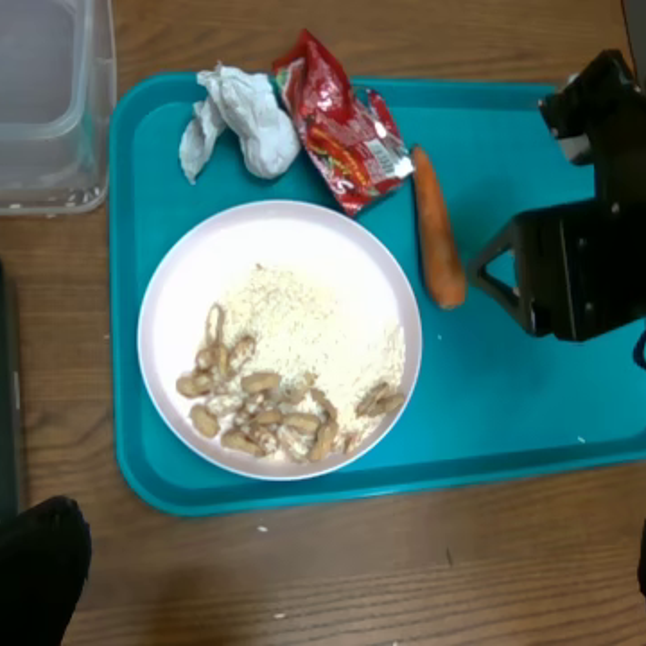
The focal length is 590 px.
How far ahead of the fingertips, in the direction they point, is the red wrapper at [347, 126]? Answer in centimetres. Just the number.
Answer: 37.7
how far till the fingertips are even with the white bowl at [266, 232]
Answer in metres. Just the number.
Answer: 0.320
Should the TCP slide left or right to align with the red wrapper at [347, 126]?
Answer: left
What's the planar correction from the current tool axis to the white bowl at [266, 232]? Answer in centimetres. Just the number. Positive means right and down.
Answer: -6.9, 4.8
